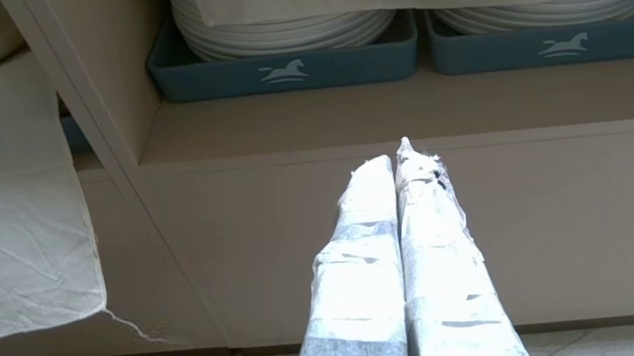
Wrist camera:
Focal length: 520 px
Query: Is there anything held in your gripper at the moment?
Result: No, the taped fingers are together with nothing visible held between them.
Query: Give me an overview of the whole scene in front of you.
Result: A beige shelving unit fills most of the view, with blue-grey trays bearing a white horse logo and holding stacked white items along the top. A pale cloth with a loose thread hangs at the left, and a strip of light floor shows at the lower right. Your two tape-wrapped gripper fingers reach up from the bottom of the view.
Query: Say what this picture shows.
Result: Two gripper fingers wrapped in pale tape point toward a beige shelf that holds blue-grey trays with stacks of white items in them.
Query: Is it the surface at (34,36) or the surface at (208,219) that's farther from the camera?
Result: surface at (208,219)
Query: Now determine: the surface at (623,275) or the surface at (54,63), which is farther from the camera?
Result: surface at (623,275)
Query: what is distance of the trays @ (285,70) to the camera
In centimeters, please. Number only.
Result: 51.0
